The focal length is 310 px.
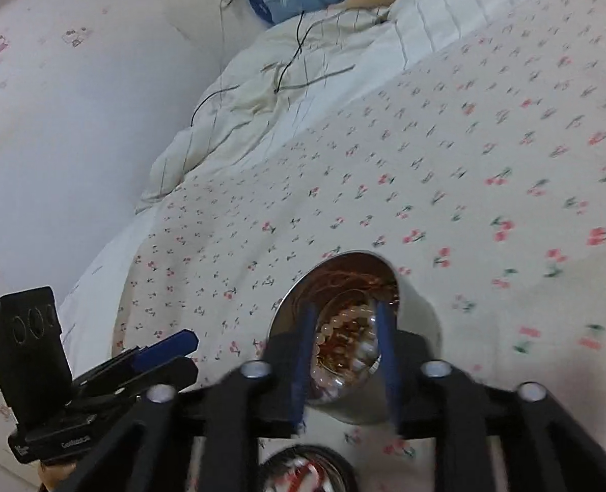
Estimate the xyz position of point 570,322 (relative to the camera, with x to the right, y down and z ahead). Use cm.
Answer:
(11.8, 3.7, 10.0)

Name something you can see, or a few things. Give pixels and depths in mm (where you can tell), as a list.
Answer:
- bead bracelet [345,341]
- tin [419,306]: 159 mm

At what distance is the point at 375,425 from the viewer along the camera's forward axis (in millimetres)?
159

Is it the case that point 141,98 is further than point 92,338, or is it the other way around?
point 141,98

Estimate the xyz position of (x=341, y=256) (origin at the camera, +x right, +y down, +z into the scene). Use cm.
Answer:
(2.5, 0.7, 20.0)

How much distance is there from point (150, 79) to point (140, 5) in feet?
1.46

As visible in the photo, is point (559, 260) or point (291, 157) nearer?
point (559, 260)

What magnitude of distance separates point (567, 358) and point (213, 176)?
2.390 feet

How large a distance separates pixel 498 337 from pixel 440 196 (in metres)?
0.12

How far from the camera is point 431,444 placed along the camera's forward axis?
0.13 meters

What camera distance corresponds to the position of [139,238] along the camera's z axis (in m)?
0.56

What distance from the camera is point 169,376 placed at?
0.16 m

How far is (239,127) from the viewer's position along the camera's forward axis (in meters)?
0.81

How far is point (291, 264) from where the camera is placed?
0.31m

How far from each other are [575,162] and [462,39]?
0.29 metres

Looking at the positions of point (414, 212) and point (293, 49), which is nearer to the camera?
point (414, 212)

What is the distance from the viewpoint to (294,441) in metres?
0.19

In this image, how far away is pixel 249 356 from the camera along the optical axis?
0.28 metres
